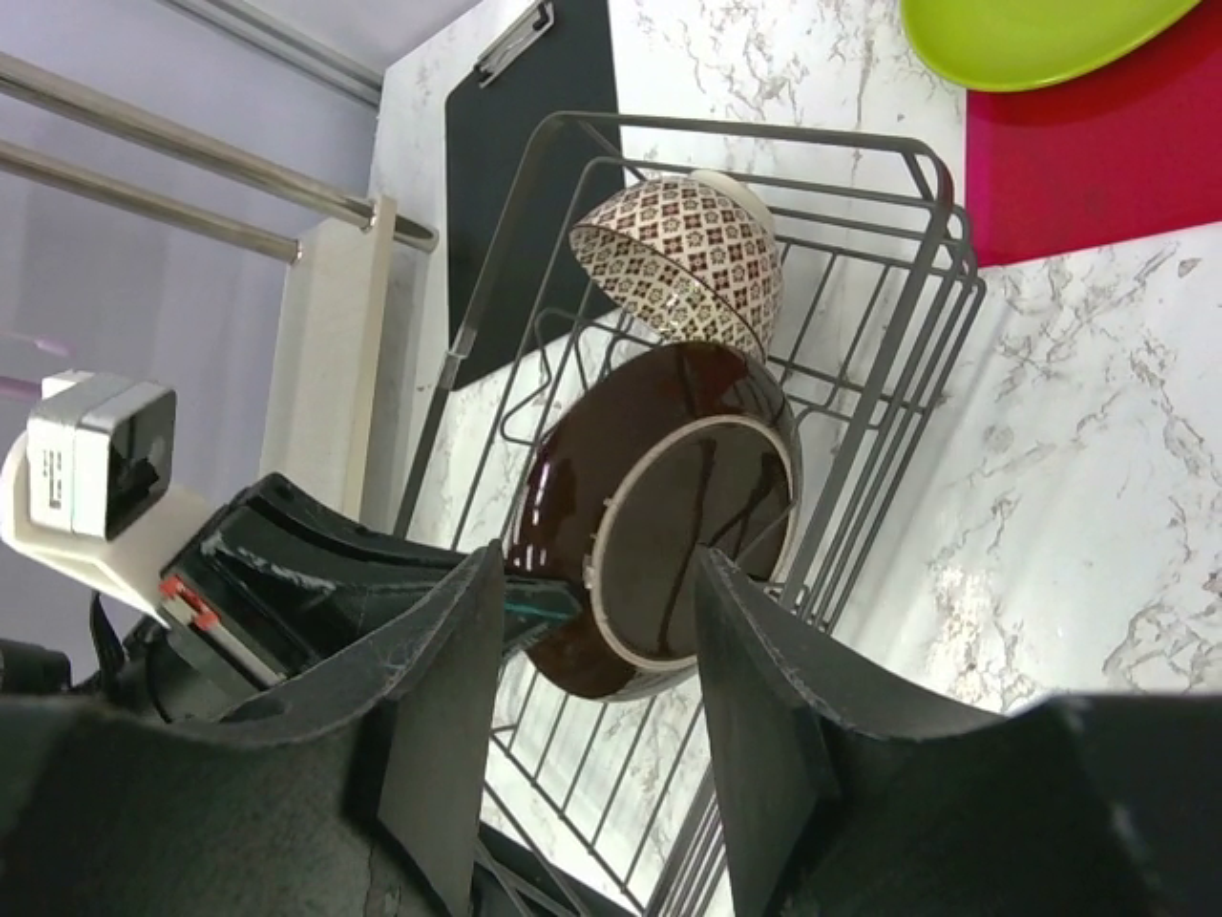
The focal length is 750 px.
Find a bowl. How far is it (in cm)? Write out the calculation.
Pixel: (676, 457)
Edge pixels: (531, 656), (770, 376)
Apparent size = √((770 − 531)² + (656 − 376)²) = 368 px
Physical size ≈ 14.5 cm
Distance from the camera = focal length × physical size ÷ apparent size = 750 × 14.5 ÷ 368 = 29.6 cm
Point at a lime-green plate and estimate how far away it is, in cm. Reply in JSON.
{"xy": [995, 46], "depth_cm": 34.1}
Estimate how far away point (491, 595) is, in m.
0.128
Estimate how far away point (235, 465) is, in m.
0.772
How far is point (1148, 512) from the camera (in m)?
0.285
